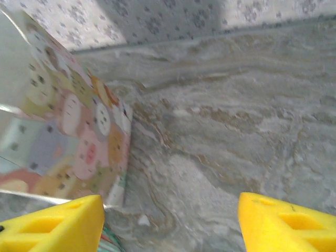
How far in front of the end effector tip, along its axis, is the bag seen at (79, 131)? Round it.
Answer:
around 15 cm
How far left/right must the TCP travel to sit in line with the bag seen at (79, 131)? Round it.
Answer:
11 cm left
